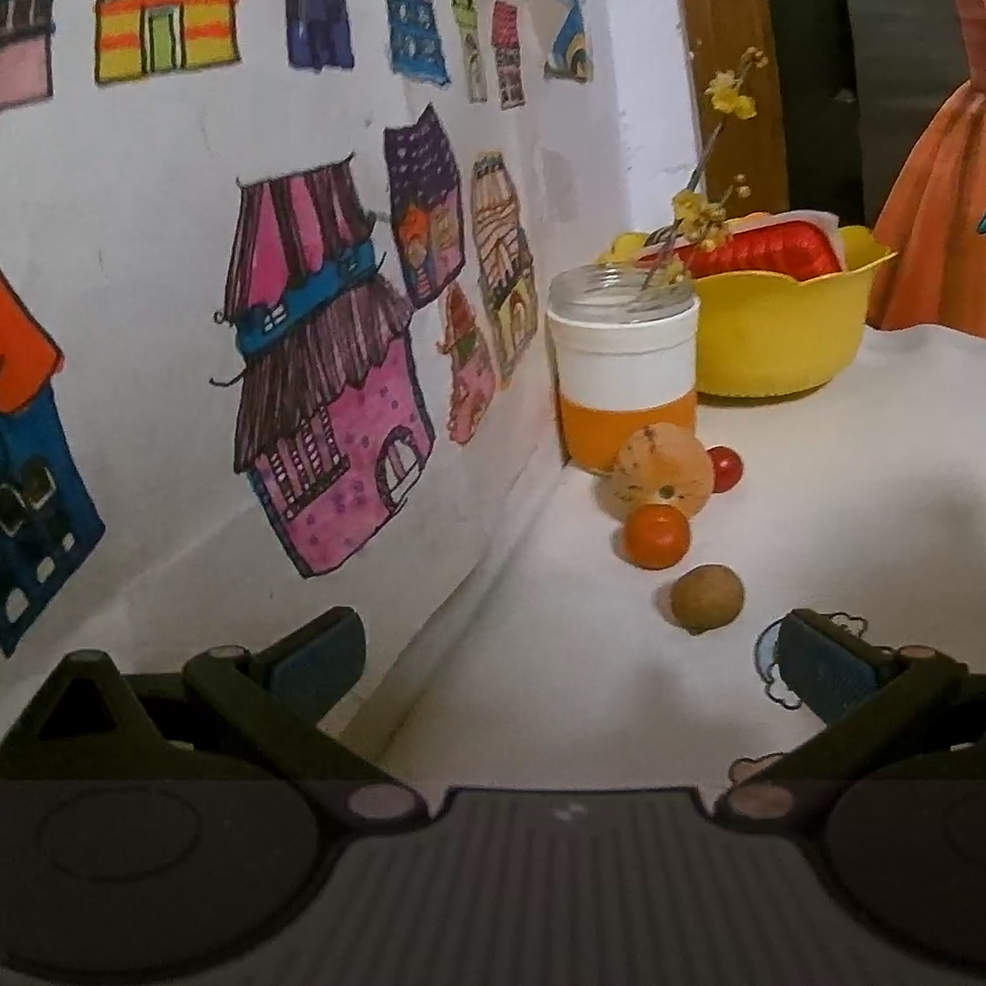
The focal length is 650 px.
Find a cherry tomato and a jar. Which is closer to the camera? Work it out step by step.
Cherry tomato: pixel (654, 530), depth ≈ 28.6 cm
Jar: pixel (620, 338), depth ≈ 32.4 cm
Depths: 28.6 < 32.4
Closer to the camera: cherry tomato
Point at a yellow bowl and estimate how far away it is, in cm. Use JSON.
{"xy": [771, 333], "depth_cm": 38.1}
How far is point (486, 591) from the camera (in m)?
0.283
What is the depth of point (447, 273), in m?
0.228
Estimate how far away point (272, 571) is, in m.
0.158
